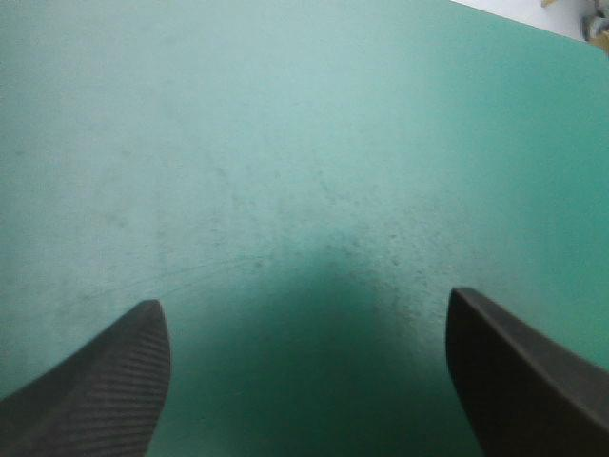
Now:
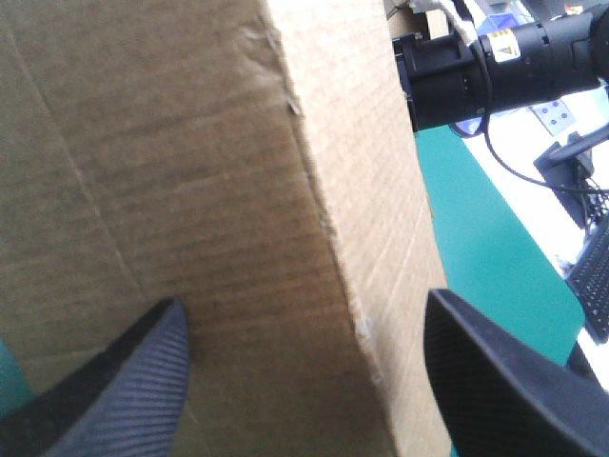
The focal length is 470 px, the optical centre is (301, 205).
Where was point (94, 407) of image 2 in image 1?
on the gripper
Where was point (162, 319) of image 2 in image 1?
on the gripper
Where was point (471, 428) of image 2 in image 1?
on the gripper
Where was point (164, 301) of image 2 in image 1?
on the gripper
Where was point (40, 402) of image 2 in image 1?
on the gripper
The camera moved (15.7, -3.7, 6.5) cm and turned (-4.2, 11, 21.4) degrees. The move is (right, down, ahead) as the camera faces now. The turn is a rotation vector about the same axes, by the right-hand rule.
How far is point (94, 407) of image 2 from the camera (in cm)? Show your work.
In image 1: it moves with the camera, so can't triangulate
Depth by eye ≈ 7.2 cm
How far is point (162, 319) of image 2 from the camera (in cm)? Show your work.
In image 1: it moves with the camera, so can't triangulate
Depth by eye ≈ 10.2 cm
